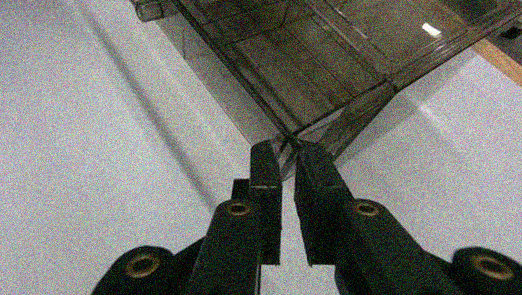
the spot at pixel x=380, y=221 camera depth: 2.5 in
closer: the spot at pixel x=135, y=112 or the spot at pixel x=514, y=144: The spot at pixel x=135, y=112
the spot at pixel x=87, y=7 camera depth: 9.9 in
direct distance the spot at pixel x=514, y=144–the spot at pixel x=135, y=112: 12.6 in
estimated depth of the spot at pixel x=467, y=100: 10.6 in
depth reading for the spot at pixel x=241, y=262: 2.1 in
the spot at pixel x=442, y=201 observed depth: 8.3 in
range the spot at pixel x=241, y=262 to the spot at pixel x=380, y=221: 1.3 in
